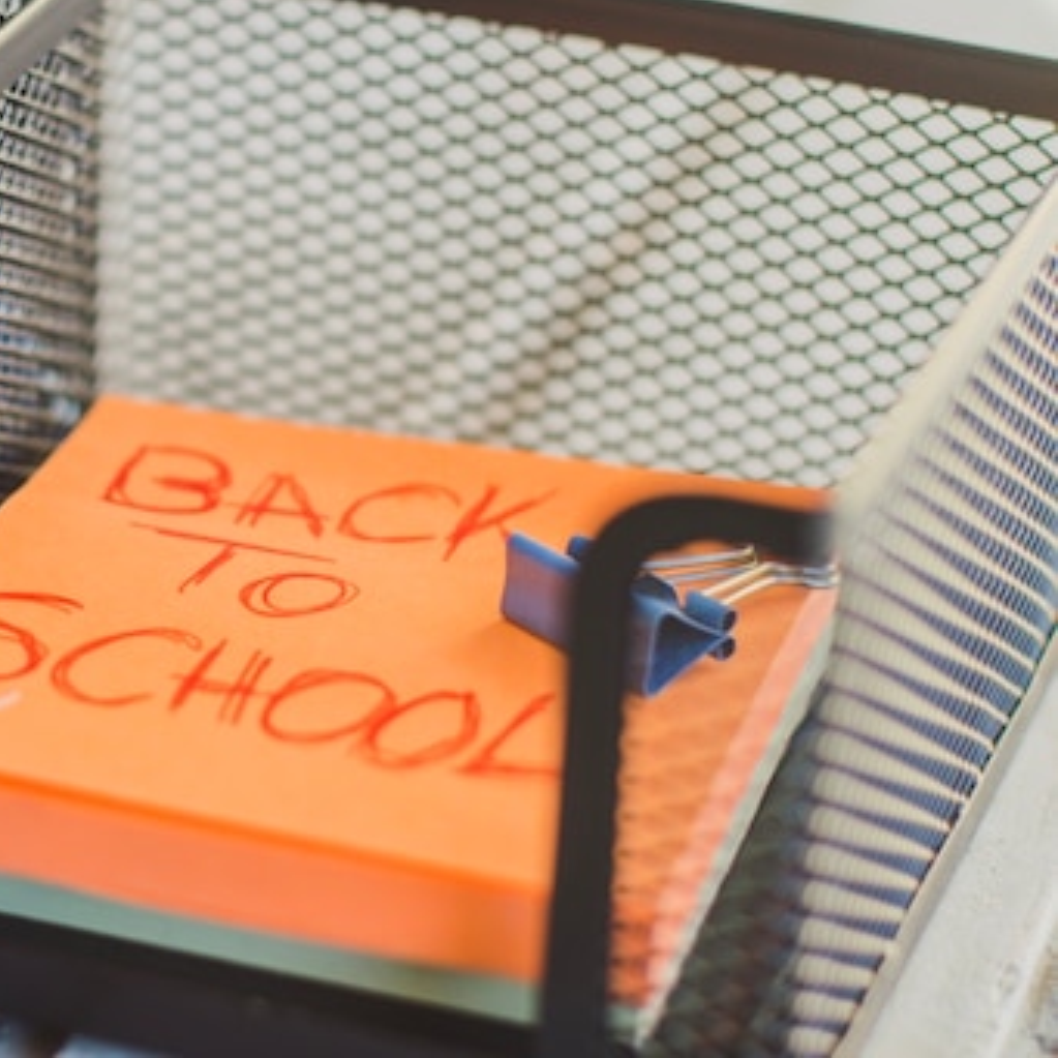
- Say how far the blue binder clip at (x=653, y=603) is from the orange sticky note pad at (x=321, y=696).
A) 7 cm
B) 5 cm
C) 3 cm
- C) 3 cm
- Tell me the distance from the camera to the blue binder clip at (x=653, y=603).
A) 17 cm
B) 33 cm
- B) 33 cm
